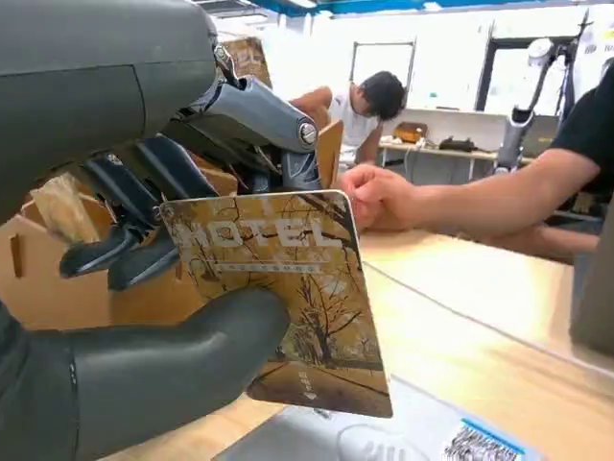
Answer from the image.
**the spot at column 600, row 49 further than 3.3 ft from cam**
yes

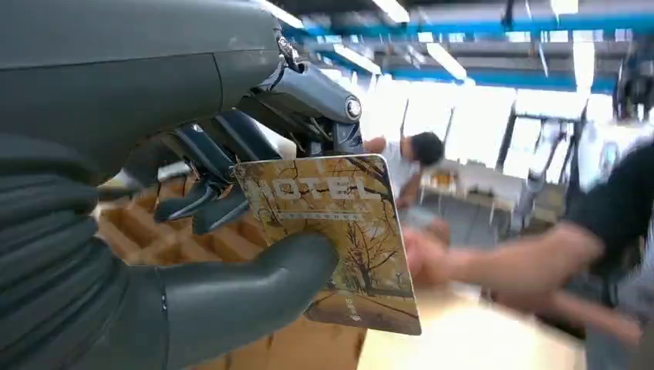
**the spot at column 402, row 190 further than 9 ft from cam**
no

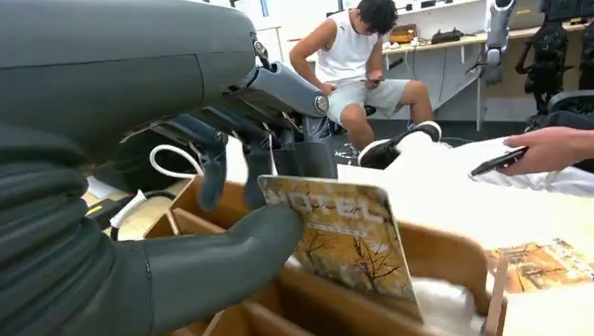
**the spot at column 365, row 13 further than 6 ft from cam**
no

